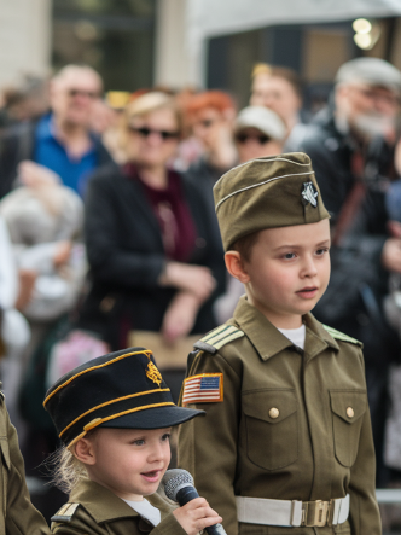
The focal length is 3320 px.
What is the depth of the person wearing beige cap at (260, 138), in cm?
1765.6
